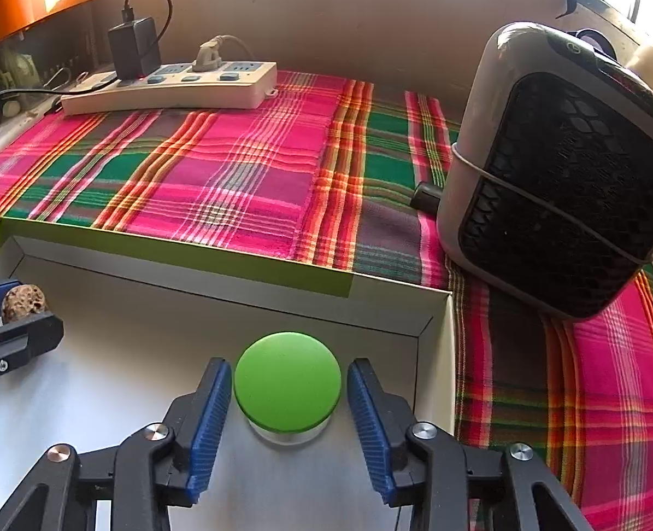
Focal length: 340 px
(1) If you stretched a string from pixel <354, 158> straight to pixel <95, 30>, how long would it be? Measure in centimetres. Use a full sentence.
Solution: Pixel <354, 158> and pixel <95, 30> are 52.5 cm apart.
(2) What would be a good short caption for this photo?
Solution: Gripper reaching into a tabletop box
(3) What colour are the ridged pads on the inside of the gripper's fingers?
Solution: Blue
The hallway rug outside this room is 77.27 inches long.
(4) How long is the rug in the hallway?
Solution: The hallway rug is 77.27 inches long.
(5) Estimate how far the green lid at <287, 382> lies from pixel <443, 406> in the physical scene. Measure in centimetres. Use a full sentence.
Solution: distance from pixel <443, 406> to the green lid at <287, 382> is roughly 5.0 cm
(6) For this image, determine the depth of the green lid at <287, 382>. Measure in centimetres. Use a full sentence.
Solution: The green lid at <287, 382> lies at roughly 9.6 cm from the camera.
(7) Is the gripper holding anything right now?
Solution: No, its fingers are open
